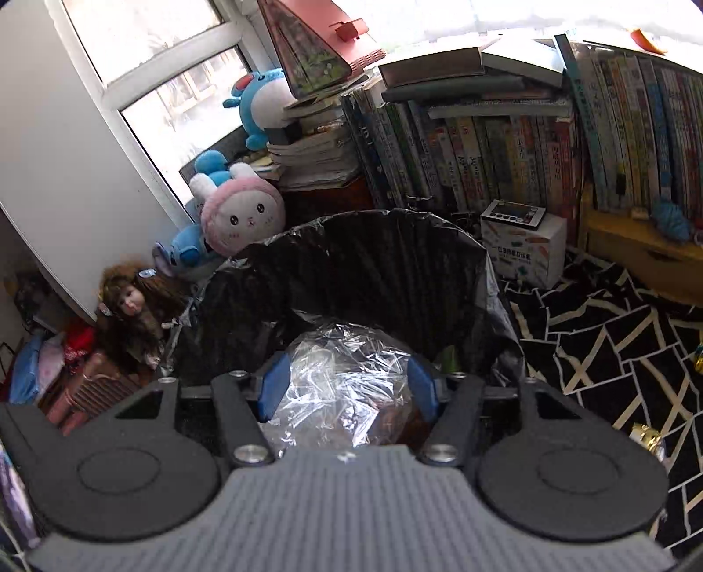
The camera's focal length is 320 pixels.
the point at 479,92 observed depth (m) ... 0.348
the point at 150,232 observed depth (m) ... 0.658
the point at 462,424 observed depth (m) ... 0.066
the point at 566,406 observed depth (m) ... 0.066
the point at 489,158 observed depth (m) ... 0.421
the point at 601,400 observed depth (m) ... 0.268
